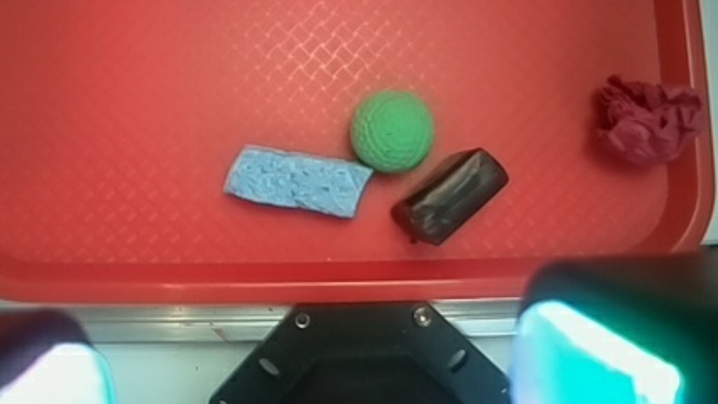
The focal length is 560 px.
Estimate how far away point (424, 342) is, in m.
0.267
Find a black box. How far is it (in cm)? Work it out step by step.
Location: (450, 195)
Endpoints: (433, 176), (470, 217)
Size in the image = sqrt((470 - 433)^2 + (217 - 176)^2) = 55 px
Physical size: about 2.5 cm
Depth = focal length * physical size / size in the image = 560 * 2.5 / 55 = 25.5 cm
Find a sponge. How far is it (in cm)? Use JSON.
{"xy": [296, 181], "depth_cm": 27.5}
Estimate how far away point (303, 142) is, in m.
0.294
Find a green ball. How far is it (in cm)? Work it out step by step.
Location: (392, 131)
Endpoints: (350, 131), (435, 131)
Size in the image = 435 - 350 = 85 px
Physical size: about 4.1 cm
Depth = focal length * physical size / size in the image = 560 * 4.1 / 85 = 27.0 cm
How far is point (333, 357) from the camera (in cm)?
26.0
